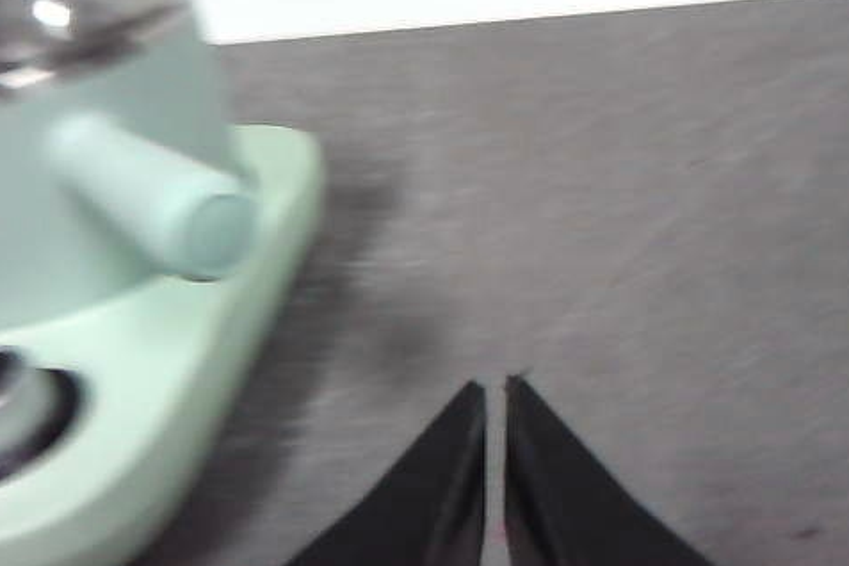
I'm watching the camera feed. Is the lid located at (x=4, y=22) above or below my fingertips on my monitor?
The lid located at (x=4, y=22) appears above the fingertips in the picture.

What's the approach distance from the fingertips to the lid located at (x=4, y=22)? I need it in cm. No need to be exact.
Approximately 20cm.

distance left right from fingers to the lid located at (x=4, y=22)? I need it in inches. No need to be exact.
7in left or so.

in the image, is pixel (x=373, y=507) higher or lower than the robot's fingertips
In the image, pixel (x=373, y=507) appears lower than the robot's fingertips.

